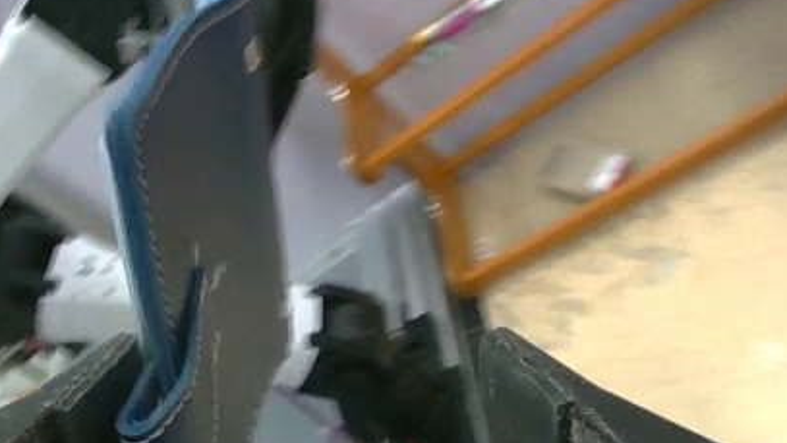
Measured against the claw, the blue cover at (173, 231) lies left.
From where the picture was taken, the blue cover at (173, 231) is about 5.1 inches away.
